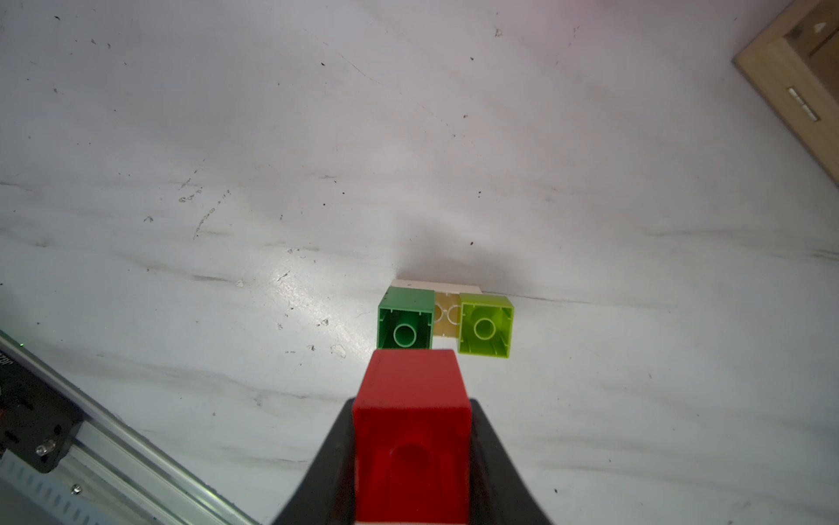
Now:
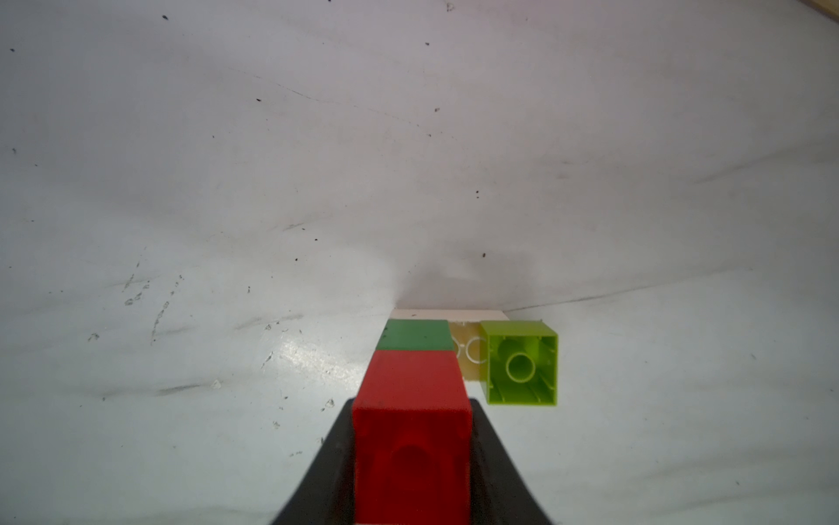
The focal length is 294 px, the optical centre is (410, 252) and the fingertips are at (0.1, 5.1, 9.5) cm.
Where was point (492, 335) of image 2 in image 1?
[466, 304]
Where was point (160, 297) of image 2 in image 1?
[208, 203]
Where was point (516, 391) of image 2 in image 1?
[480, 345]
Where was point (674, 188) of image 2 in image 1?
[631, 234]
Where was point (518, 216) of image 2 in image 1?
[506, 221]
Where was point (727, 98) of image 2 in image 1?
[691, 176]
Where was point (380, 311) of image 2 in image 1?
[381, 264]
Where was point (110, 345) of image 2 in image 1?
[160, 230]
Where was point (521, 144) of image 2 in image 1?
[524, 164]
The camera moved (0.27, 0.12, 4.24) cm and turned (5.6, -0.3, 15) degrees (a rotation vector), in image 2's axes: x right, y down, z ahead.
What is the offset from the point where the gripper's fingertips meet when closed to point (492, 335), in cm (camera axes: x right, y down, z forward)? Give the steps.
Same point in image 1: (466, 304)
Lens distortion: small
Without the rotation = (466, 304) rotated by (-5.6, 0.3, -15) degrees = (484, 317)
Shift in y = 317 - 335 = -18 px
Pixels from centre = 317 - 252 = 65 px
Depth = (focal length × move down - pixels from centre × move ahead) / shift = (294 × 0.12 - 65 × 4.24) / (-18) = (35.28 - 275.6) / (-18) = -240.32 / (-18) = 13.4 cm
Right of the camera ≈ 3.8 cm
Down from the camera ≈ 3.6 cm
From the fingertips = (right, down, depth) - fingertips = (3.8, 3.6, 13.4) - (0.1, 5.1, 9.5) = (3.7, -1.5, 3.9) cm
Between the fingers? no
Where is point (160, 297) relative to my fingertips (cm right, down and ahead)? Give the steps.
Same point in image 1: (208, 203)
Lens distortion: small
Without the rotation = (208, 203) rotated by (-5.6, 0.3, -15) degrees = (209, 285)
Shift in x = 209 - 160 = 49 px
Pixels from centre = 209 - 410 = -201 px
Depth = (focal length × move right - pixels from centre × move ahead) / shift = (294 × 0.27 - (-201) × 4.24) / 49 = (79.38 - (-852.24)) / 49 = 931.62 / 49 = 19.0 cm
Right of the camera = (x - centre x) × depth / focal length = (160 - 410) × 19.0 / 294 = -16.2 cm
Down from the camera = (y - centre y) × depth / focal length = (297 - 252) × 19.0 / 294 = 2.9 cm
From the fingertips = (right, down, depth) - fingertips = (-16.2, 2.9, 19.0) - (0.1, 5.1, 9.5) = (-16.3, -2.2, 9.5) cm
Between the fingers? no
